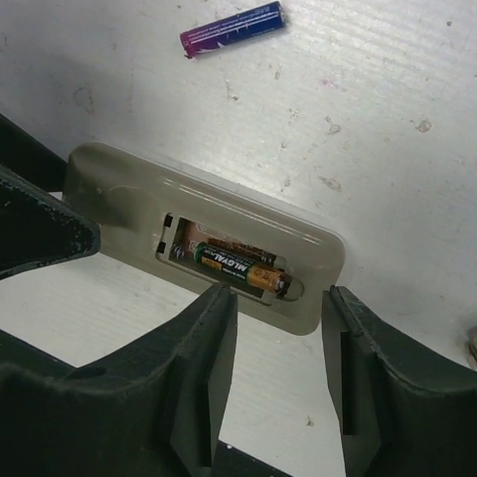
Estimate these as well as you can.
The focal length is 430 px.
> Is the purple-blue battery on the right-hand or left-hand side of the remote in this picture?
Right.
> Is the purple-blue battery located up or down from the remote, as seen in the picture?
Up.
